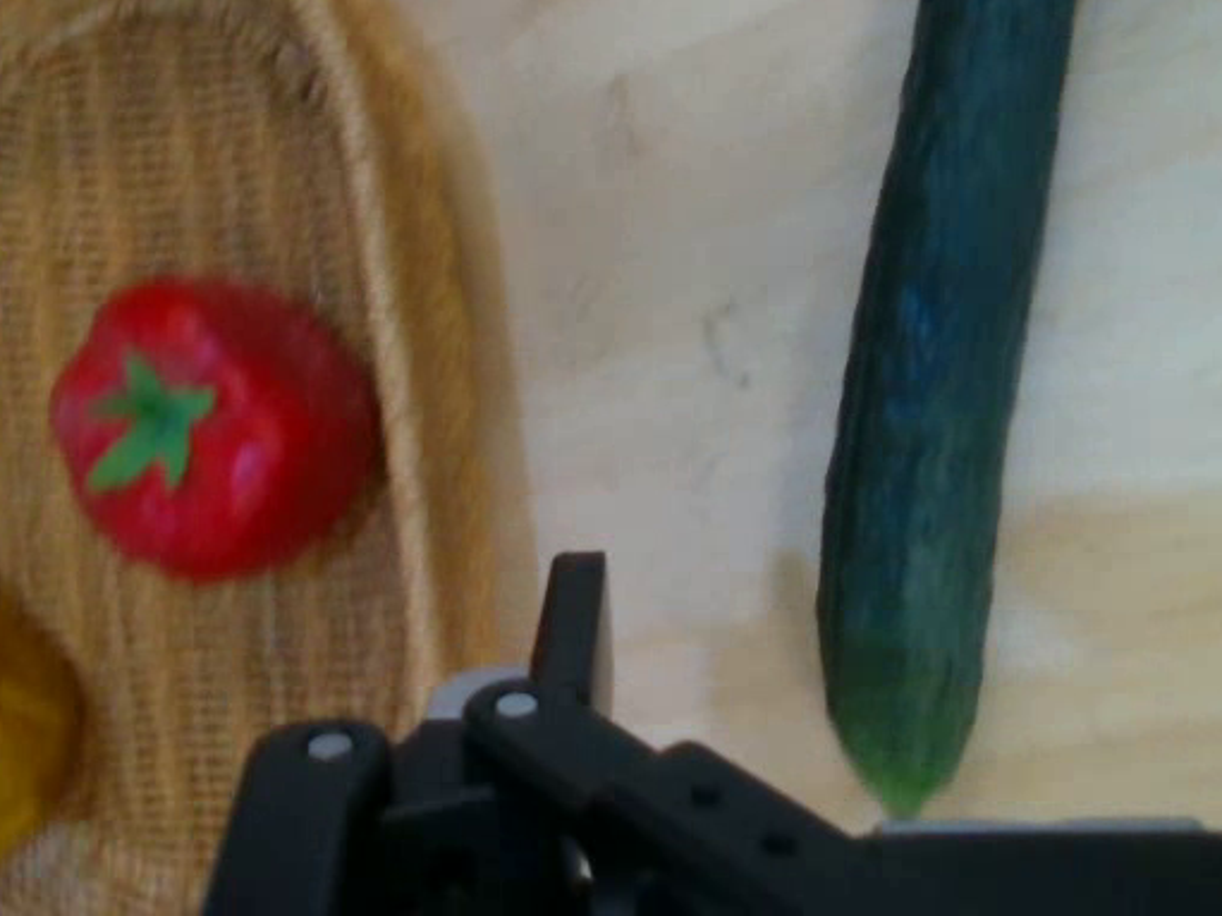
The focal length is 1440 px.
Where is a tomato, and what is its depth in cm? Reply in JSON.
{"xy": [211, 426], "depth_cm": 35.5}
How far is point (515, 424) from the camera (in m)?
0.40
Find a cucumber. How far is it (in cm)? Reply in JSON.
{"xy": [964, 247], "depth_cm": 31.6}
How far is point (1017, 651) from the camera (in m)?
0.35
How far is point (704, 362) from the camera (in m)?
0.38
